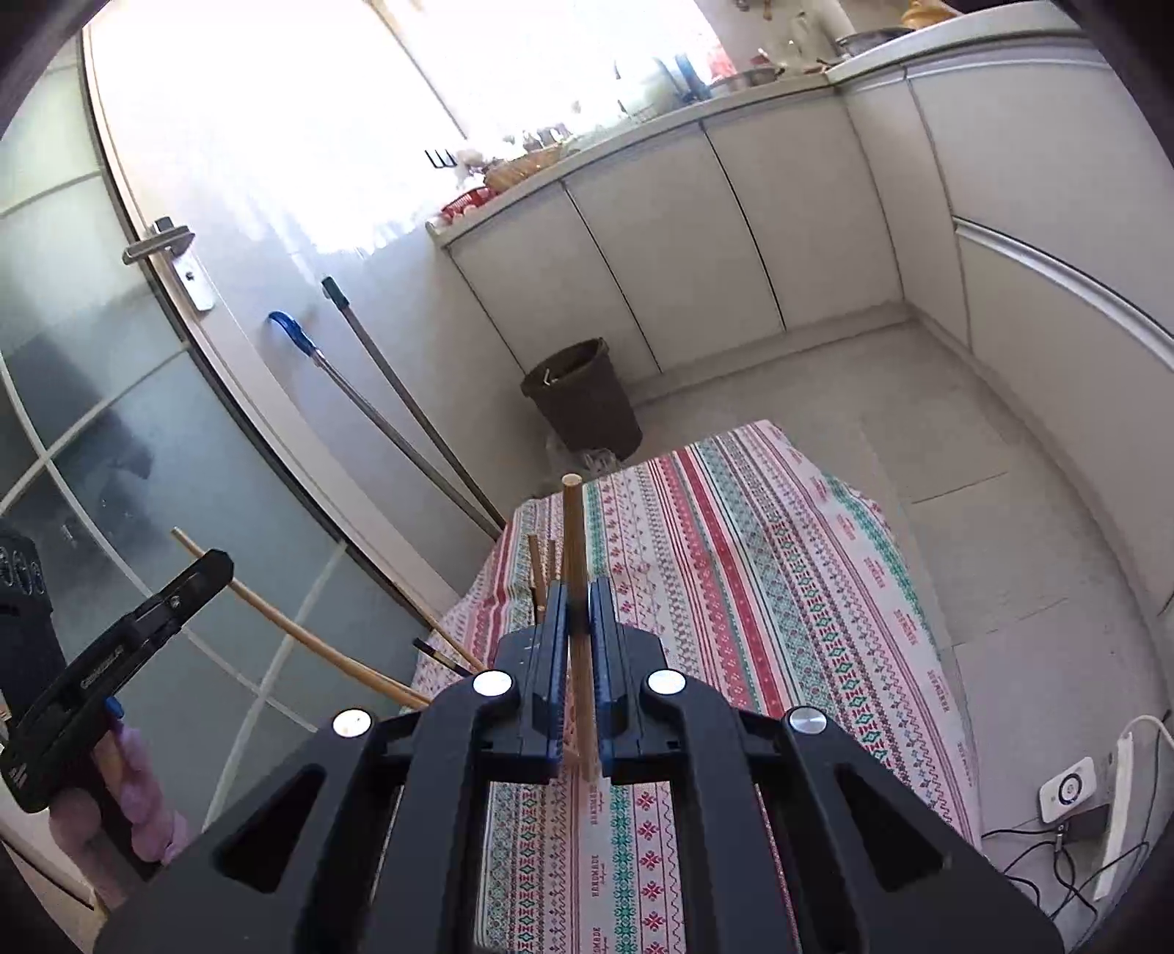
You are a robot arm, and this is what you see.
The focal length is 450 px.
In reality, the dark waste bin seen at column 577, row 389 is 0.212m wide.
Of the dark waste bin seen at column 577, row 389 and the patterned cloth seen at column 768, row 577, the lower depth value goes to the patterned cloth.
